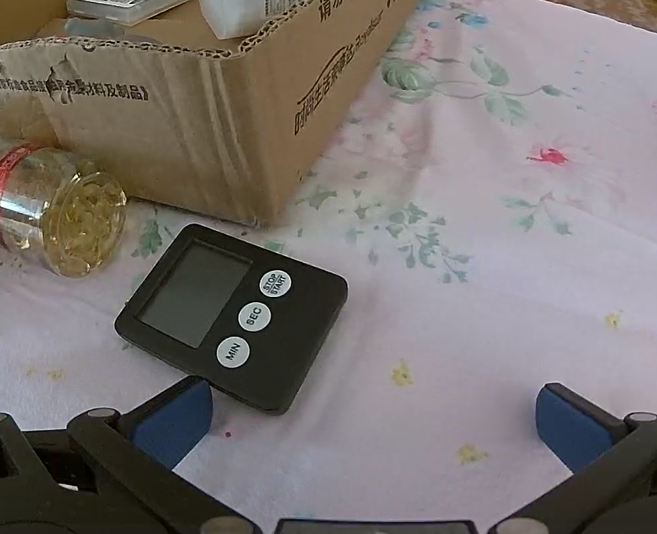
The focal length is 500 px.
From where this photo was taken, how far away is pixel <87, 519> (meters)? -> 0.055 m
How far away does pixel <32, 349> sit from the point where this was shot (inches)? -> 6.5 in
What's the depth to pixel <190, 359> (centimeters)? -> 15.2 cm
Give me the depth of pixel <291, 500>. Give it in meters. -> 0.133 m
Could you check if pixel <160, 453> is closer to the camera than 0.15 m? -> yes
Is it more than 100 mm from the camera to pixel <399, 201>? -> yes
